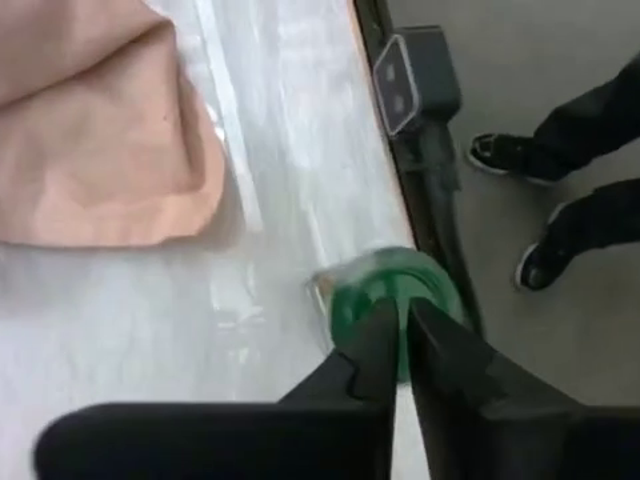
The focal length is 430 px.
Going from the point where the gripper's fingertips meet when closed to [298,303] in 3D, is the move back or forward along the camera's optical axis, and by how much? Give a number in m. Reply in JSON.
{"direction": "forward", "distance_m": 0.139}

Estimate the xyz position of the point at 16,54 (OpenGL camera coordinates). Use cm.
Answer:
(-14.3, 8.9, -22.1)

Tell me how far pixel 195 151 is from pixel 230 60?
64 millimetres

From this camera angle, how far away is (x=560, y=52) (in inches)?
38.54

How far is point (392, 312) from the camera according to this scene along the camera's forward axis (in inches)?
3.67

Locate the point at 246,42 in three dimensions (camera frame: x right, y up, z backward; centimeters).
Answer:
(-4.3, 11.7, -26.1)

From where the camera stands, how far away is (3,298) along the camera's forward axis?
0.769ft

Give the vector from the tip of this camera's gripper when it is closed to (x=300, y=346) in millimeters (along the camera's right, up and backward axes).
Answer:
(-32, -39, -136)

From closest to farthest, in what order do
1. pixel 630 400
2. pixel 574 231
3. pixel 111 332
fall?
pixel 111 332 → pixel 574 231 → pixel 630 400

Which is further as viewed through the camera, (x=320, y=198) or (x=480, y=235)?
(x=480, y=235)

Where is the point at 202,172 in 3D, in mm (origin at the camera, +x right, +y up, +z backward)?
(-61, 35, -233)

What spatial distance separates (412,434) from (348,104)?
199mm

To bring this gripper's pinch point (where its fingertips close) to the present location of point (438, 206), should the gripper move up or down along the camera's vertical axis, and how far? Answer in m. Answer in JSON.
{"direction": "up", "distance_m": 0.040}

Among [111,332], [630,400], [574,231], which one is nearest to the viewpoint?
[111,332]

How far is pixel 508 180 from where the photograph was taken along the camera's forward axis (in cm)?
98.8

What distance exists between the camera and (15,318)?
23.4 cm

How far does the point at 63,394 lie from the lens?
0.759ft

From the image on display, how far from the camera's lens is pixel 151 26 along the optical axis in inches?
9.30

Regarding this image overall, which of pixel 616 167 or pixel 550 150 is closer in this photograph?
pixel 550 150

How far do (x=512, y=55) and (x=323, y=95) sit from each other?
908 millimetres

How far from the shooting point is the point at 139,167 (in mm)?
236

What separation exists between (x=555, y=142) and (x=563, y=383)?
0.561 metres

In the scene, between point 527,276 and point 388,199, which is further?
point 527,276

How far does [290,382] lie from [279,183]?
11.2 cm

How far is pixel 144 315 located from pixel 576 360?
1046 mm

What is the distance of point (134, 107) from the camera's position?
23.9 centimetres

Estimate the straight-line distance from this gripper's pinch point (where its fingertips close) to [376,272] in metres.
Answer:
0.033
